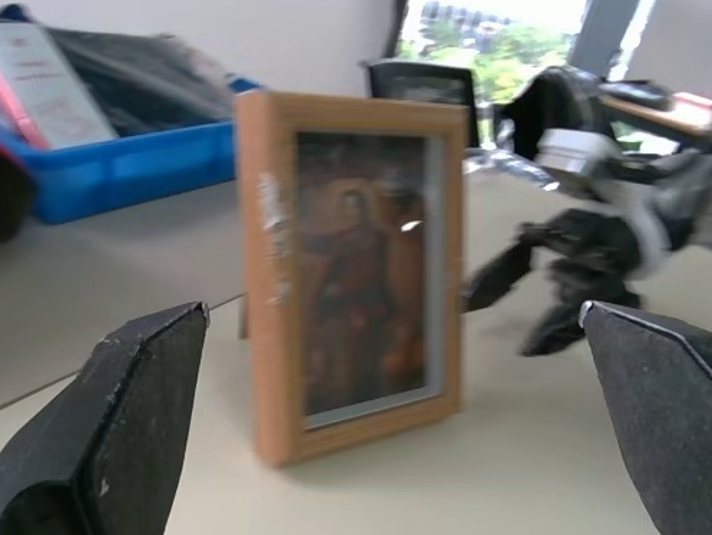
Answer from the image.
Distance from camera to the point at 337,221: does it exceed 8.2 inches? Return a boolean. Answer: true
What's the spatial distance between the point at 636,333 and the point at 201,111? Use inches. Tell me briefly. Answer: roughly 20.5 inches
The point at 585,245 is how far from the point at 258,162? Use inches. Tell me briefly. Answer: I get 8.3 inches.
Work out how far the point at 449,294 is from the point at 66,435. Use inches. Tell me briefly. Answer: Approximately 10.0 inches.
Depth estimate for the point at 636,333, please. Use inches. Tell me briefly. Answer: About 3.5 inches from the camera.
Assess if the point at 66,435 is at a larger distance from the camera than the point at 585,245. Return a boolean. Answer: false
